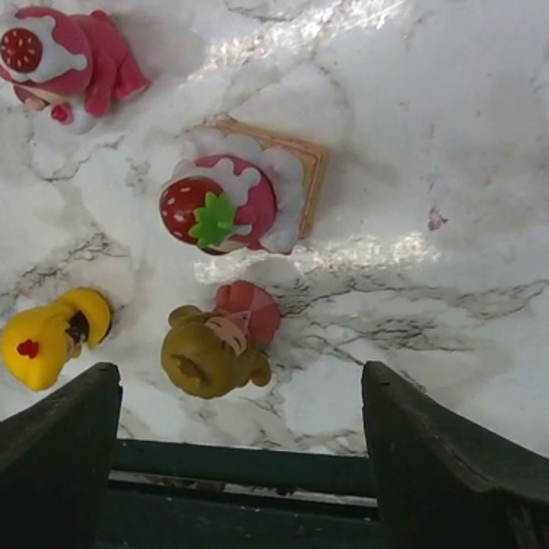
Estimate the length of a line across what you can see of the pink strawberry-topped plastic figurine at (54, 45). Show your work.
True span ~ 4.6 cm
Edges: (26, 7), (104, 113)
Span in pixels = sqrt((104 - 26)**2 + (113 - 7)**2) = 132 px
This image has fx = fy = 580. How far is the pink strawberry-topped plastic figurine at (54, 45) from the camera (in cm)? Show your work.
Depth = focal length * true span / span in pixels = 580 * 4.6 / 132 = 20.2 cm
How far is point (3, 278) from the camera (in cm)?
31.6
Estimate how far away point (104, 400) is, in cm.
13.4
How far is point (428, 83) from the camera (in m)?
0.198
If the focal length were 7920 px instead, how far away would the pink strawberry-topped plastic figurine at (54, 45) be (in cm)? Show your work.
Depth = focal length * true span / span in pixels = 7920 * 4.6 / 132 = 276.0 cm
